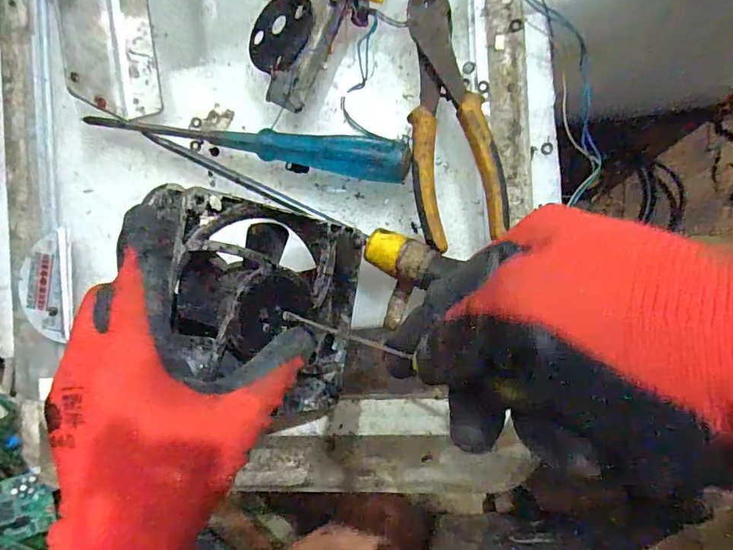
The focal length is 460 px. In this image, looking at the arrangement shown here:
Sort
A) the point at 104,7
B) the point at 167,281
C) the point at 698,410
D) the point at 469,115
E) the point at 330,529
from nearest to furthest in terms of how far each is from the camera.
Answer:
the point at 698,410 < the point at 167,281 < the point at 469,115 < the point at 104,7 < the point at 330,529

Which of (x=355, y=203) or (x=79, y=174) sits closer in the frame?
(x=355, y=203)

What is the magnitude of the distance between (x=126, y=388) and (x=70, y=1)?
284 millimetres

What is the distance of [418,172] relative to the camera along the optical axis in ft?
0.999

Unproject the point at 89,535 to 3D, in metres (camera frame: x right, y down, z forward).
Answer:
(-0.112, 0.106, 0.188)

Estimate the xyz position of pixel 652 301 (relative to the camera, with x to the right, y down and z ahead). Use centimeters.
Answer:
(7.8, 0.7, 12.2)

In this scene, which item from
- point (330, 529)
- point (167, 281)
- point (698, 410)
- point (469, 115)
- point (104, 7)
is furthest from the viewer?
point (330, 529)

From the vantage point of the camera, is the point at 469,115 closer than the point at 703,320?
No

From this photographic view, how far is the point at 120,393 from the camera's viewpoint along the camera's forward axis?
0.192m

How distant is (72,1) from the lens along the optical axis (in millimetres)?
328

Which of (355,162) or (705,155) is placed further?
(705,155)

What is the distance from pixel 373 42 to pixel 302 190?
113 millimetres

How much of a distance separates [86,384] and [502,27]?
0.318m

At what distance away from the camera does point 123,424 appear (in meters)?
0.191

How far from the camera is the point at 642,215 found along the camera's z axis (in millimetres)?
544

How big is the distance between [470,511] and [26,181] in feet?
1.959

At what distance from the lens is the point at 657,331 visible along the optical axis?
4.62 inches

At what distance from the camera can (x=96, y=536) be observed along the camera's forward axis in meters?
0.187

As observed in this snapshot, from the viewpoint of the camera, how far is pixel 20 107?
0.383 m

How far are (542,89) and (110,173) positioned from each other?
33.2 centimetres

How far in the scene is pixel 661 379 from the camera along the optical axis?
113mm

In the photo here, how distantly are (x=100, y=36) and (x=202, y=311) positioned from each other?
0.813 ft

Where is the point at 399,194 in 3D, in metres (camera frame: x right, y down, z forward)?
(0.024, -0.056, 0.323)
